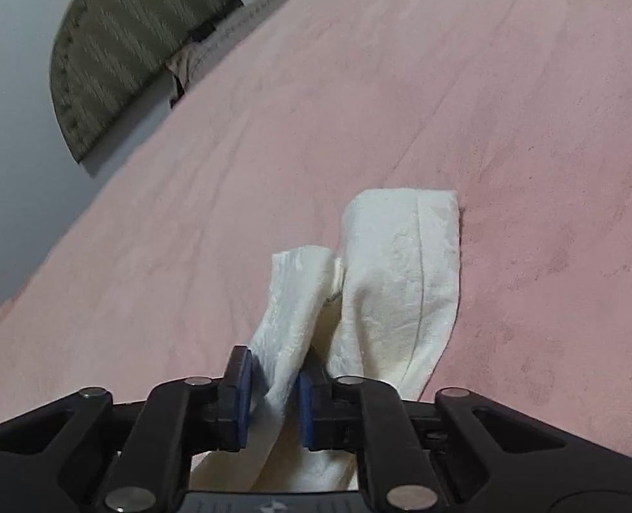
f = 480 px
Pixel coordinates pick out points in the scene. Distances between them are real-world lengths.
[request] How far does the spot at column 343, row 425 sit from the spot at column 631, row 190?
[reply] Approximately 11.0 centimetres.
[request] I'd like the distance from the camera to the spot at column 466, row 46.
[reply] Approximately 21.9 centimetres.
[request] Range to the spot at column 395, row 132?
[reply] Approximately 21.6 centimetres.
[request] is the spot at column 457, row 245 further away than 30 centimetres from cam
Reply YES or NO.
[reply] NO.
[request] Compute the depth of the spot at column 416, row 120 in camera coordinates.
[reply] Approximately 21.1 centimetres.
[request] Tell me the distance between the camera and the spot at column 631, row 190.
[reply] Approximately 12.3 centimetres.
[request] Depth check: is the spot at column 181, row 81 in front of the spot at column 343, row 425 from the camera's point of view? Reply YES or NO.
[reply] NO.
[request] How far is the spot at column 395, row 132 located from the spot at column 181, row 81?
[reply] Approximately 97.1 centimetres.
